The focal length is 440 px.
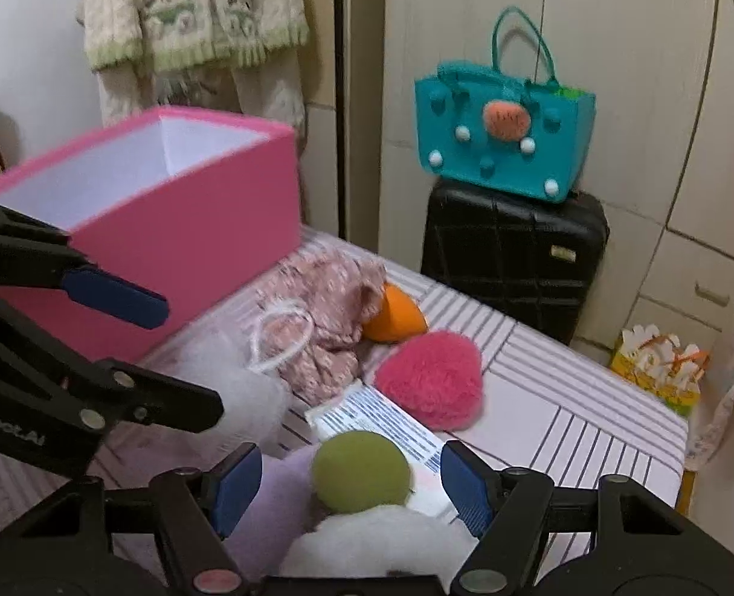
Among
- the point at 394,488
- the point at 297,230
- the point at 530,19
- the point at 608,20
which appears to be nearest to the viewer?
the point at 394,488

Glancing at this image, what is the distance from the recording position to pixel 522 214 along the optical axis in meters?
0.771

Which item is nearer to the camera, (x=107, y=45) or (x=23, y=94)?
(x=107, y=45)

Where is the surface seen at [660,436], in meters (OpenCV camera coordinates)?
(0.197, 0.085, 0.242)

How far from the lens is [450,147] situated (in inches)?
31.60

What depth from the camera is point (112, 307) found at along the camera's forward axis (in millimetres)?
188

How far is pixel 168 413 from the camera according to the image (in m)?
0.138

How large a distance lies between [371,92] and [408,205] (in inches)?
15.34

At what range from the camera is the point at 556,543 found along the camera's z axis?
7.36 inches

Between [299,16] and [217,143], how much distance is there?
820 millimetres

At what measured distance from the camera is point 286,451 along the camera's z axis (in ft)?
0.744

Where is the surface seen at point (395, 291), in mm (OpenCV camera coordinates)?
(18, -4, 282)

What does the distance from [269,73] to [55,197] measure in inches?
36.65

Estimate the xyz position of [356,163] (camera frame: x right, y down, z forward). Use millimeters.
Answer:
(-28, -405, 1311)

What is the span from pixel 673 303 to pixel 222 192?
3.367 ft

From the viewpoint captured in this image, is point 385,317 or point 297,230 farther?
point 297,230

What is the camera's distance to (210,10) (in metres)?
0.841

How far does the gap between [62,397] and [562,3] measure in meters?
0.975

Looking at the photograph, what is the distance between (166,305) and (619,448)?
27.1cm

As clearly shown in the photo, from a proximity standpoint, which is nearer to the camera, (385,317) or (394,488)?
(394,488)

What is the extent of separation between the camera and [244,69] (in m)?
1.089

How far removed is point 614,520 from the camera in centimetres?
6.3

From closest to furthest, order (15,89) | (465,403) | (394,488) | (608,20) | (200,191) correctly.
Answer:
(394,488) < (465,403) < (200,191) < (608,20) < (15,89)
